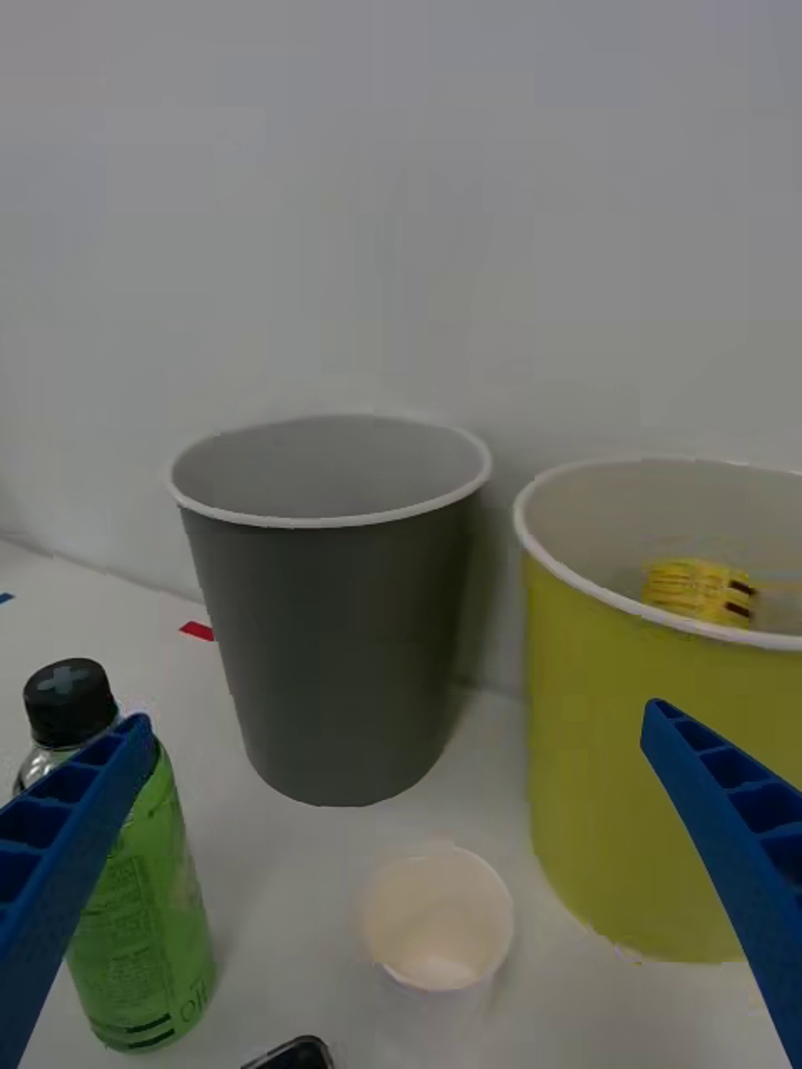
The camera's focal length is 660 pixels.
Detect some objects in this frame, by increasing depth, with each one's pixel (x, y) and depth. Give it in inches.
1. green bottle: [141, 962], 11.2 in
2. white paper cup: [438, 929], 12.7 in
3. yellow-green bucket: [612, 844], 13.1 in
4. gray bucket: [331, 553], 13.4 in

